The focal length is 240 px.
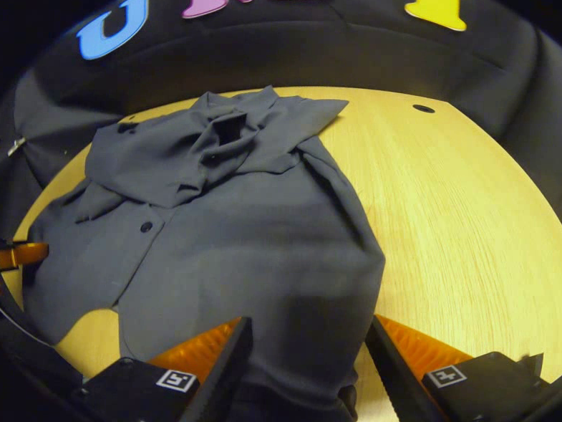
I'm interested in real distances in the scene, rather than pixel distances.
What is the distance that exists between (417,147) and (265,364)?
360 millimetres

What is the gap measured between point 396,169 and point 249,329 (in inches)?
10.17

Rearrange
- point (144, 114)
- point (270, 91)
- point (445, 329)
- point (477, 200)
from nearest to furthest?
point (445, 329), point (477, 200), point (270, 91), point (144, 114)

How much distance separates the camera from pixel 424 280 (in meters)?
0.152

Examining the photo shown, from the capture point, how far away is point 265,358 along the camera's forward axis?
0.381 feet

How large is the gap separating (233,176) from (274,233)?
0.370 ft

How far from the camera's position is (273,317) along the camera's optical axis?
138 millimetres

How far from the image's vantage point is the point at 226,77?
554 mm

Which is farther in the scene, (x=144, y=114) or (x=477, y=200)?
(x=144, y=114)

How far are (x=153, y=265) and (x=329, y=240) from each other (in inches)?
6.21

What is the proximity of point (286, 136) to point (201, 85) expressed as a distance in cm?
50.7

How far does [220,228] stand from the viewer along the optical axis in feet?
0.672

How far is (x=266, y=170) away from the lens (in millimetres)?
267

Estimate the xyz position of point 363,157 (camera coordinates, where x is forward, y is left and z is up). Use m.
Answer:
(0.285, -0.107, 0.082)

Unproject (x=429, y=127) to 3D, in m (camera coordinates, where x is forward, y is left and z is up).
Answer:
(0.355, -0.281, 0.193)

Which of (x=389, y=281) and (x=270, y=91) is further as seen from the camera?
(x=270, y=91)

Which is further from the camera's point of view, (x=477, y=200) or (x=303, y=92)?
(x=303, y=92)

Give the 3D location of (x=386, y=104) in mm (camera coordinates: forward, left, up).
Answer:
(446, -236, 290)

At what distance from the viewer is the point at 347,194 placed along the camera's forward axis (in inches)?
7.71

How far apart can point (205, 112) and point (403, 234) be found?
10.77 inches

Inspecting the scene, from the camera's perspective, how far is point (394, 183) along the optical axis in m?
0.241

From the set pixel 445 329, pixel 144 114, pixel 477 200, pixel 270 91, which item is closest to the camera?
pixel 445 329

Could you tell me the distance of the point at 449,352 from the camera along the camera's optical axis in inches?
2.65
